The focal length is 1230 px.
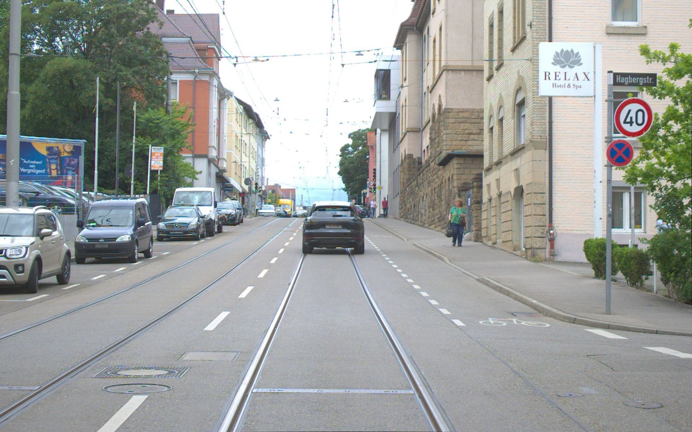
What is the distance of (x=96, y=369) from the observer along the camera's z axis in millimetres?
11467

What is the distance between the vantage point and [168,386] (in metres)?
10.5

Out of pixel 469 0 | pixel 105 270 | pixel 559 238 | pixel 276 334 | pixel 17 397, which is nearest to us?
pixel 17 397

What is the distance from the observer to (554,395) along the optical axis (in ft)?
32.8

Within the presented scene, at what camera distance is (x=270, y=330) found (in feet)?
51.4

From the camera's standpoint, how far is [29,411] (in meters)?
9.23

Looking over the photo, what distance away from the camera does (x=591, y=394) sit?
10125mm

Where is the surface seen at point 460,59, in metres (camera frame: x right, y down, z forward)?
(5.74, -7.43, 60.58)

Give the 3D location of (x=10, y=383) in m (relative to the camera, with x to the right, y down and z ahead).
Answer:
(-2.82, 1.44, 10.43)

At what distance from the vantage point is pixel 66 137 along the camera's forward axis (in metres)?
67.3

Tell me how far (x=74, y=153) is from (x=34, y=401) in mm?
59948

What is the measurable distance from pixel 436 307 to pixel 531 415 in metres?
11.0

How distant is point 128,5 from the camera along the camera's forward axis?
234 feet

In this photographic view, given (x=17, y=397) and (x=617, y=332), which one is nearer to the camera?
(x=17, y=397)

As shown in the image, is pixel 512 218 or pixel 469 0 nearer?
pixel 512 218

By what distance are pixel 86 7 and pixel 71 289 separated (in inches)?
1927

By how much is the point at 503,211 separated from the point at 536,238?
14.0 feet

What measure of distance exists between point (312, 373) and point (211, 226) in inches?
1600

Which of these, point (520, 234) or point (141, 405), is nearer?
point (141, 405)

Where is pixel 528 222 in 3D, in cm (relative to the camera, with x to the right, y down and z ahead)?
(573, 33, 3830)

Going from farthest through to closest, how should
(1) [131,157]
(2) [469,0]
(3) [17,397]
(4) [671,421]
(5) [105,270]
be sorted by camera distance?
(1) [131,157] > (2) [469,0] > (5) [105,270] > (3) [17,397] > (4) [671,421]

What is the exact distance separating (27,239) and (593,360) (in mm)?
12852

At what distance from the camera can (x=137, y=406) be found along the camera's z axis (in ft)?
30.7
